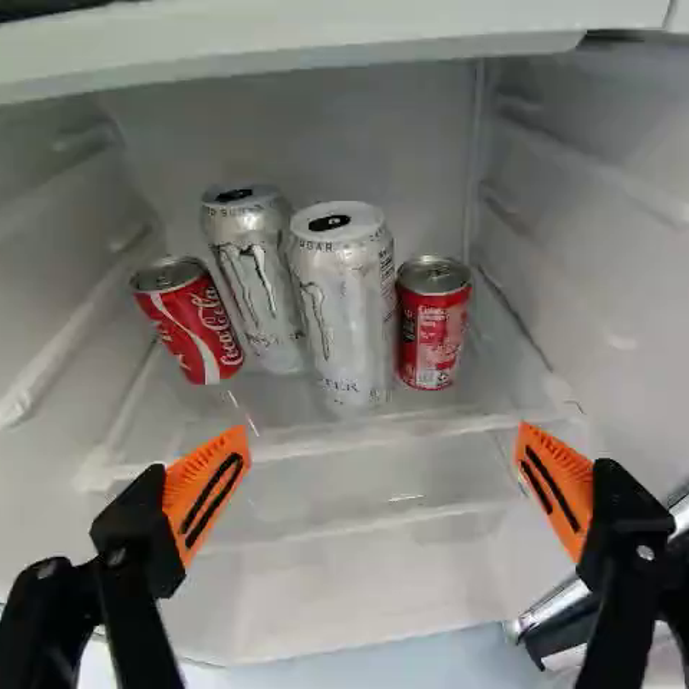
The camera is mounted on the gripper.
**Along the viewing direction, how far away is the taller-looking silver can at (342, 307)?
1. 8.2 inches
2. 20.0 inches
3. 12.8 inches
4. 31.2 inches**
1. 8.2 inches

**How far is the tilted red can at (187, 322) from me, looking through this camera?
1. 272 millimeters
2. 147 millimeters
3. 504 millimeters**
1. 272 millimeters

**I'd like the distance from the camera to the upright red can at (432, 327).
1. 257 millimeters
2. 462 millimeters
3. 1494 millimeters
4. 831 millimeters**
1. 257 millimeters

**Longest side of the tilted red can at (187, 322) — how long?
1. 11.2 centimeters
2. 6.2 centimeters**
1. 11.2 centimeters

